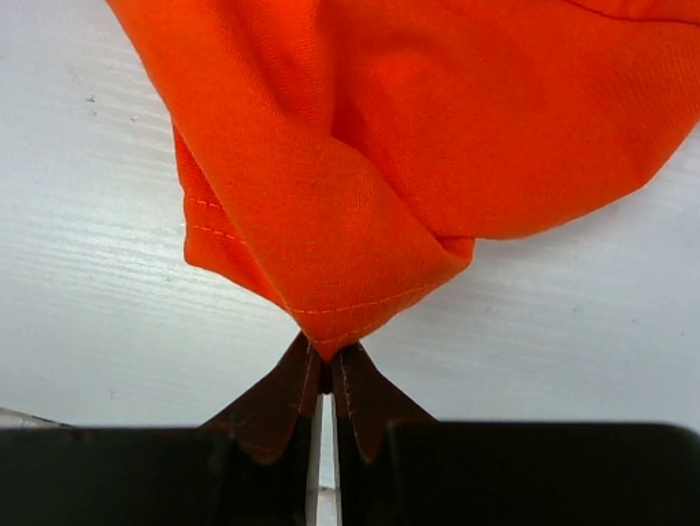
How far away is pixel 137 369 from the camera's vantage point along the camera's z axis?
193 millimetres

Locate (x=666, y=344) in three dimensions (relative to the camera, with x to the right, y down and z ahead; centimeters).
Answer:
(10.4, 2.7, 18.0)

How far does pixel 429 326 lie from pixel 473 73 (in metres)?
0.08

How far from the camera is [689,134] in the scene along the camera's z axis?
6.49 inches

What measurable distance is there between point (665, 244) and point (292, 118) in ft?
0.40

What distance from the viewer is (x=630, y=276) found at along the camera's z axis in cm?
17.6

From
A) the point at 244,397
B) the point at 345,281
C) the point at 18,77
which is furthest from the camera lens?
the point at 18,77

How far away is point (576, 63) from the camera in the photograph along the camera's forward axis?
152mm

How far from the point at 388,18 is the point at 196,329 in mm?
118

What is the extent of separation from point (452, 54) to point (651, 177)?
0.07m

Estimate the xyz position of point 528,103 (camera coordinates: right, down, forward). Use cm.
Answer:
(5.0, -4.5, 15.4)

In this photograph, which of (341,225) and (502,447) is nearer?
(502,447)

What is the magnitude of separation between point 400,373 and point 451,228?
0.185ft

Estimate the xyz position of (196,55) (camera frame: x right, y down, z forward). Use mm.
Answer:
(-42, -56, 144)

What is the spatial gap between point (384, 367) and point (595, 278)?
0.245 feet

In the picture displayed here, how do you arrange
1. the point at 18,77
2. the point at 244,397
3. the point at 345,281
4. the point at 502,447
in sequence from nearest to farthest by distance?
the point at 502,447 < the point at 244,397 < the point at 345,281 < the point at 18,77

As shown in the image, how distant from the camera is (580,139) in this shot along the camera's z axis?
0.15 meters

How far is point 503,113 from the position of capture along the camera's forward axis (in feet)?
0.51

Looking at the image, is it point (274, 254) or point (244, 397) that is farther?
point (274, 254)

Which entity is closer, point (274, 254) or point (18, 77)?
point (274, 254)

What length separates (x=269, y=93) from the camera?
0.481ft

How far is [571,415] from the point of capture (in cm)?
18.7

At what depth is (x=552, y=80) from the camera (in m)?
0.15
